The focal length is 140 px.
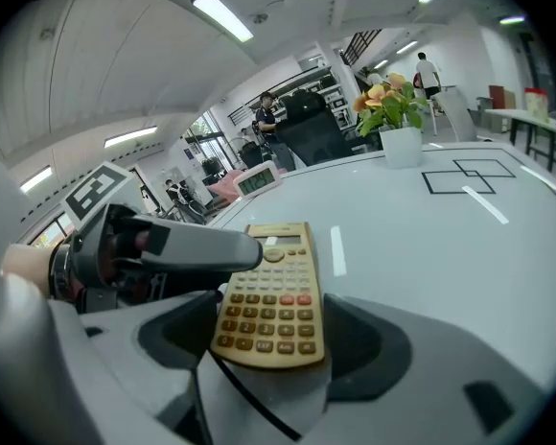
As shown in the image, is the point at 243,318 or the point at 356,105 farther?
the point at 356,105

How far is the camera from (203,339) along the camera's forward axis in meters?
0.063

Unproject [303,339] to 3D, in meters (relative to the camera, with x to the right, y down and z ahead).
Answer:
(0.015, 0.066, 0.068)

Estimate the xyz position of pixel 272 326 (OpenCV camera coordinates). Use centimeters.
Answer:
(-0.3, 6.3, 7.6)

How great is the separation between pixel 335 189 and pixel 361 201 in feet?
0.231

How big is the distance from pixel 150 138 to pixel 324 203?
192.48 inches

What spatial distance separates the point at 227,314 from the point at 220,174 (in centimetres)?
522.2

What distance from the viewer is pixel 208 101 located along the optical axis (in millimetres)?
2791

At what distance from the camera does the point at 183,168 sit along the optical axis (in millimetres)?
3927

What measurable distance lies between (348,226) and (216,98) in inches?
170.04

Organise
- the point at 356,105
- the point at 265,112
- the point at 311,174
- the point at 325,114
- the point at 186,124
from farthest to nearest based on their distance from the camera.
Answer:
the point at 186,124, the point at 265,112, the point at 325,114, the point at 311,174, the point at 356,105

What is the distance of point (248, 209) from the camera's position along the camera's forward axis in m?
0.376

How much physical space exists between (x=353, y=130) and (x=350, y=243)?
8.680ft

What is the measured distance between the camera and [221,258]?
65mm

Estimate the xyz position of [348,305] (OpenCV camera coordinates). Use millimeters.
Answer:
(37, 43, 65)

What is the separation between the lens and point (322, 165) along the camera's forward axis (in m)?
0.392

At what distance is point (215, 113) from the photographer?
12.726ft

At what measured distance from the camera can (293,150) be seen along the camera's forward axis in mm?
864

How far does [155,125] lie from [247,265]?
4.363 m

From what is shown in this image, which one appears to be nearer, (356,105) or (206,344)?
(206,344)

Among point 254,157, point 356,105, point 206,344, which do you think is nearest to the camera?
point 206,344

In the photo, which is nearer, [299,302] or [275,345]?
[275,345]

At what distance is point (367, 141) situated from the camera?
6.396 ft
